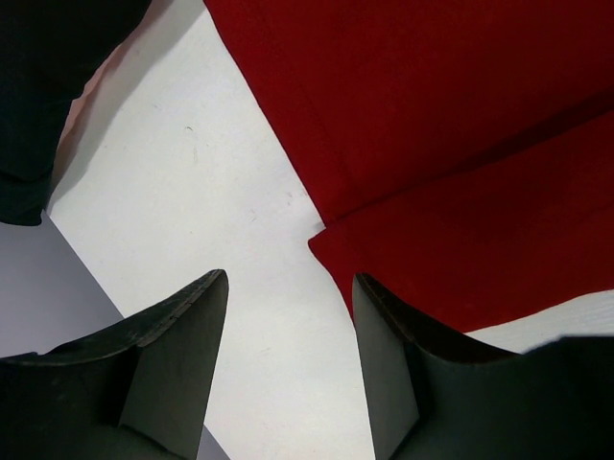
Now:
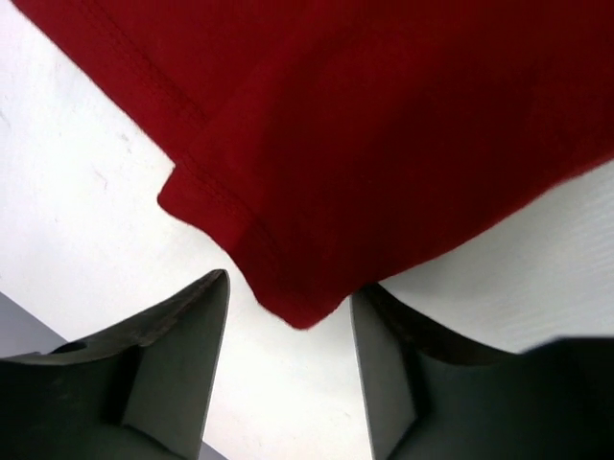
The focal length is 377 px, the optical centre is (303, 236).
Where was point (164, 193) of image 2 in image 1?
[313, 239]
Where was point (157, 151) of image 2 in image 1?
[312, 210]
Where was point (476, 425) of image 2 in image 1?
on the gripper
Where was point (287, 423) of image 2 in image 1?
[314, 433]
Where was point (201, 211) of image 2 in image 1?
[335, 257]
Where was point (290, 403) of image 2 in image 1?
[325, 416]
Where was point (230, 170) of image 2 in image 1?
[368, 237]
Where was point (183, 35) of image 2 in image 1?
[371, 155]
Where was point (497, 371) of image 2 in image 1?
on the gripper
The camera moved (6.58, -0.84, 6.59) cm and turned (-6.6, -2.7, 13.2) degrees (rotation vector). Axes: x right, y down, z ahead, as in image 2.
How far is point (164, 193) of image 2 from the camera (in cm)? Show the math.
Same point in image 1: (313, 239)
Lens distortion: small
Without the rotation = (313, 239) rotated by (6.6, 2.7, -13.2) degrees = (326, 191)
Parallax in x = 326 - 164 = 162 px
Pixels from centre = 326 - 303 = 23 px
Depth = (focal length * move right - pixels from centre * move ahead) / parallax = (377 * 6.58 - 23 * 6.59) / 162 = (2480.66 - 151.57) / 162 = 2329.09 / 162 = 14.4 cm
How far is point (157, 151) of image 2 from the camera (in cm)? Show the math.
Same point in image 1: (312, 210)
Lens distortion: small
Without the rotation = (312, 210) rotated by (6.6, 2.7, -13.2) degrees = (319, 163)
Parallax in x = 319 - 157 = 162 px
Pixels from centre = 319 - 303 = 16 px
Depth = (focal length * move right - pixels from centre * move ahead) / parallax = (377 * 6.58 - 16 * 6.59) / 162 = (2480.66 - 105.44) / 162 = 2375.22 / 162 = 14.7 cm
